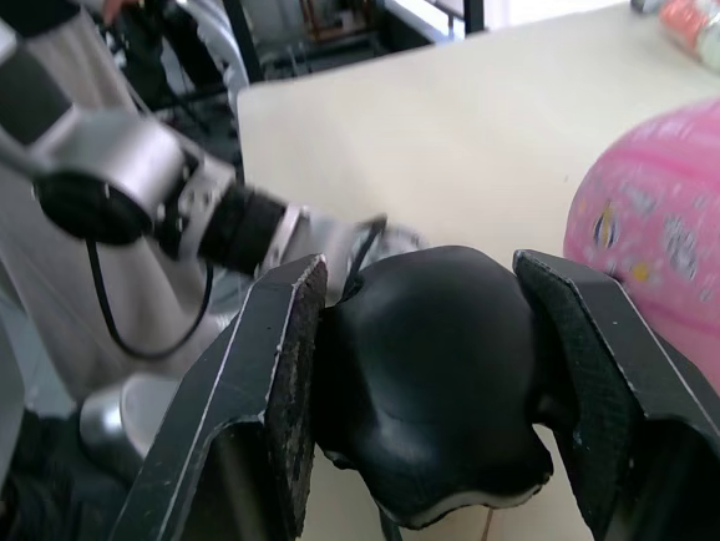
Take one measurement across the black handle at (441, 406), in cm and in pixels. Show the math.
Actual size ≈ 4.2 cm
Endpoints: (405, 253), (466, 506)
Apparent size = √((466 − 405)² + (506 − 253)²) = 260 px
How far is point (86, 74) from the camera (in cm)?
74.6
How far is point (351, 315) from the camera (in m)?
0.08
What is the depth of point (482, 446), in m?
0.07
